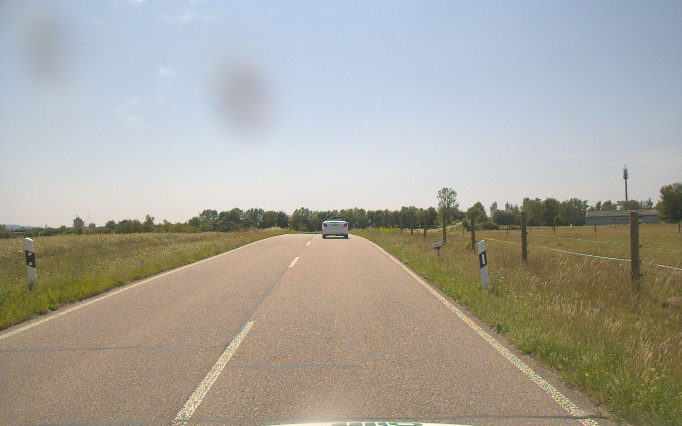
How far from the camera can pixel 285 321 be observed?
784cm

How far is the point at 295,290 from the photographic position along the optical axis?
35.7ft

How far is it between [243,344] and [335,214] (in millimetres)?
31924

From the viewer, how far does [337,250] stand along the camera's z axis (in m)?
22.5

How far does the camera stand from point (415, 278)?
1289 centimetres

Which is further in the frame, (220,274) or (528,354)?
(220,274)

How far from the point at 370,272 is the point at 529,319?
736 cm

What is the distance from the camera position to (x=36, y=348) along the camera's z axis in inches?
254

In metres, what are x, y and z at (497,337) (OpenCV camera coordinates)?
(1.82, 1.47, 6.93)

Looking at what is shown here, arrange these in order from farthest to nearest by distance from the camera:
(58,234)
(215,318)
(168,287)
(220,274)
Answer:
(58,234)
(220,274)
(168,287)
(215,318)

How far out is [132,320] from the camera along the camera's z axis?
797cm

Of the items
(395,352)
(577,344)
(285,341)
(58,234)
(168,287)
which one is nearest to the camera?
(577,344)

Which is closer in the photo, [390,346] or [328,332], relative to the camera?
[390,346]

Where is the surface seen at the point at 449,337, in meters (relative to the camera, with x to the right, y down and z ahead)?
(1.24, 1.47, 6.92)

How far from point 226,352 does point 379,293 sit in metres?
4.80

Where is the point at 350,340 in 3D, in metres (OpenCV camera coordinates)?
(0.04, 1.48, 6.77)

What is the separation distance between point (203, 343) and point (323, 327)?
1620 millimetres

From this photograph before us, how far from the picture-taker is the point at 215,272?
46.9ft

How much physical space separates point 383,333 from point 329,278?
5676mm

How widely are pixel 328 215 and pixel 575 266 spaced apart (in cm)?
2681

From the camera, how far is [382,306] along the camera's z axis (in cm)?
901

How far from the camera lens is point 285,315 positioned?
27.0 feet
